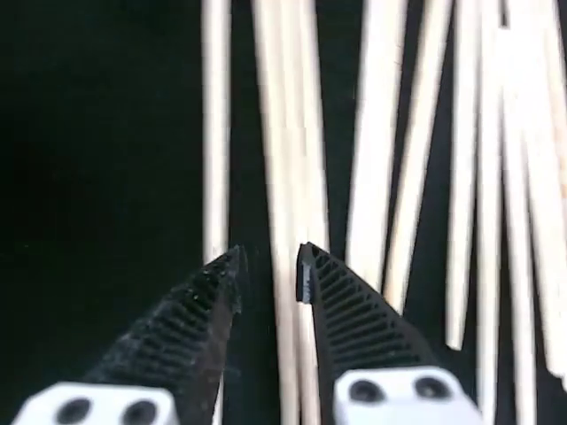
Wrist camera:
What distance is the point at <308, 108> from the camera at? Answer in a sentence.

It's 13.6 centimetres away.

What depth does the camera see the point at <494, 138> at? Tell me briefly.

Looks like 14.1 centimetres.

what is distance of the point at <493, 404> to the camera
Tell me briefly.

About 15.2 centimetres from the camera.

